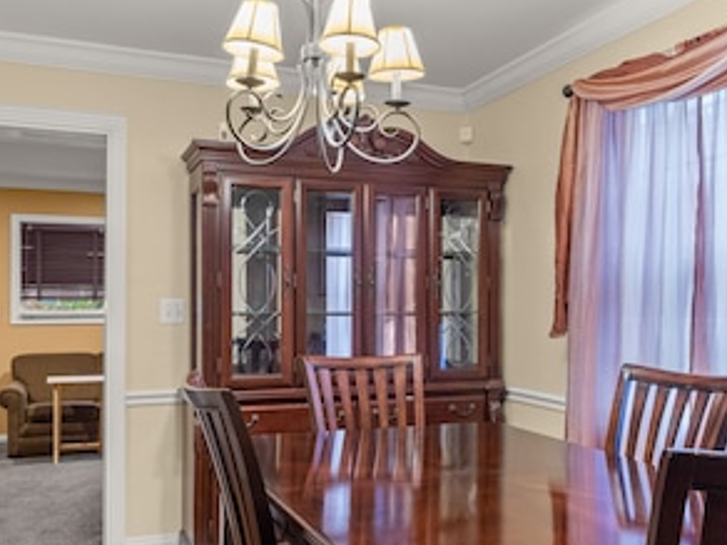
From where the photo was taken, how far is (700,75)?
2.64 meters

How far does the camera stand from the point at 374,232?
12.3ft

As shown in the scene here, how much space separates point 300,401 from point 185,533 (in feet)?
2.69

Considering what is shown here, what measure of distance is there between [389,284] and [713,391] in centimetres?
190

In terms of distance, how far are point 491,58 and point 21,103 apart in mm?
2153

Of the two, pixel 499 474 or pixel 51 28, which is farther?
pixel 51 28

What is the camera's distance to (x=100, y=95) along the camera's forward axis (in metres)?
3.80

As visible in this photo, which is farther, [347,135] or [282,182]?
[282,182]

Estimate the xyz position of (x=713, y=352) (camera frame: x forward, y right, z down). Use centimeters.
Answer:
(267, 119, 27)

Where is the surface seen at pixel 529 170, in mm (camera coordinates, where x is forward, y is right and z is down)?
(3856, 798, -483)

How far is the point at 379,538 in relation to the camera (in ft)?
4.53

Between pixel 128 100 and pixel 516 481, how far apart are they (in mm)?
2796

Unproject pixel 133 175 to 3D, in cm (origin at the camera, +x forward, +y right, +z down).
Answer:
(382, -108, -45)

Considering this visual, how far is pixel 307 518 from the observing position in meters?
1.52

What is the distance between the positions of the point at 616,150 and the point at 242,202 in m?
1.60

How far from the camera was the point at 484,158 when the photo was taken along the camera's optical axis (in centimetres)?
427

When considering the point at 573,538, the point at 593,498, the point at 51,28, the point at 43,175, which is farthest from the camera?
the point at 43,175

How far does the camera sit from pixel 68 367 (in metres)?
6.66

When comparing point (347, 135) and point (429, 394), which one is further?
point (429, 394)

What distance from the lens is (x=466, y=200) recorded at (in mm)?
3935

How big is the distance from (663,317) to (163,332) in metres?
2.25

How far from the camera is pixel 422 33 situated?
349cm

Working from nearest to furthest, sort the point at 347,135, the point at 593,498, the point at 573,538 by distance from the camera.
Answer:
the point at 573,538 → the point at 593,498 → the point at 347,135
